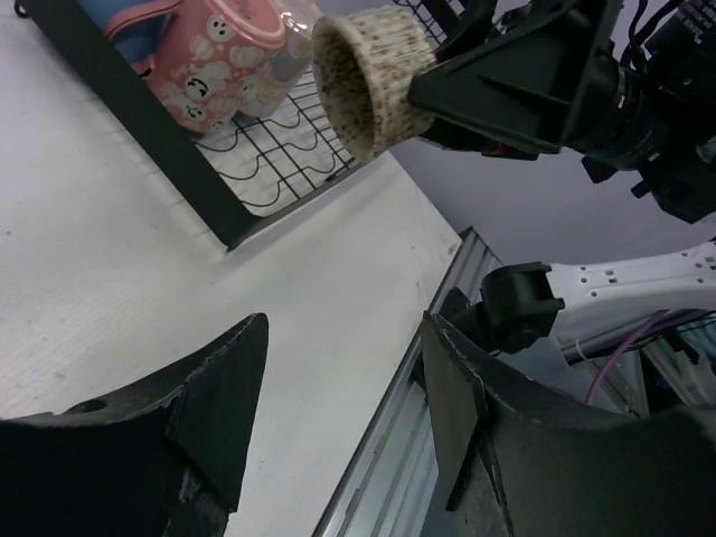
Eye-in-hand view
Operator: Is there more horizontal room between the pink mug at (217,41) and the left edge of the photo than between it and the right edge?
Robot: No
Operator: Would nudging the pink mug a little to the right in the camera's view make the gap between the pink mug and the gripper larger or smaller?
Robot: Smaller
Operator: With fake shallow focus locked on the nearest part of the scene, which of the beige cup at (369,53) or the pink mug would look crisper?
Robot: The beige cup
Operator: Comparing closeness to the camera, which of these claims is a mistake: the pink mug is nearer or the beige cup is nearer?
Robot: The pink mug is nearer
